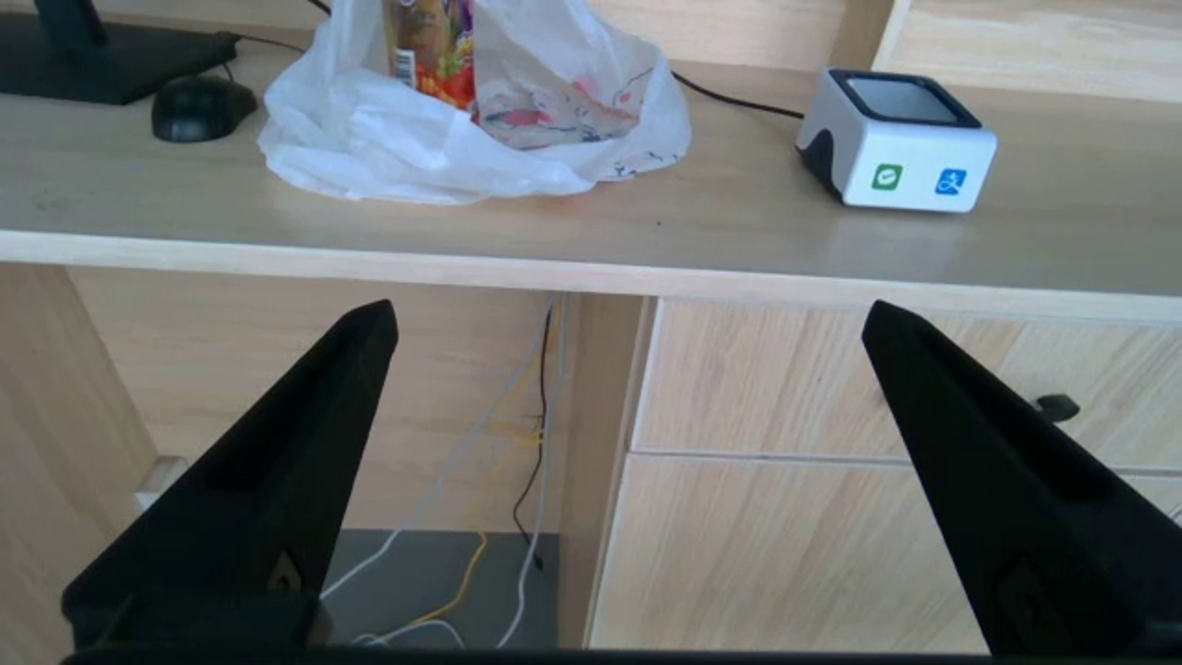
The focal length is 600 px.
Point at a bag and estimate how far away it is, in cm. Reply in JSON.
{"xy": [580, 100], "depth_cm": 49.0}
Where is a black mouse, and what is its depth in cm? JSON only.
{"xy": [204, 104], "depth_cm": 40.8}
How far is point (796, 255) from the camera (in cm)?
34.5
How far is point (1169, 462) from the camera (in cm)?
45.6
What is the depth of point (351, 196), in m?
0.359
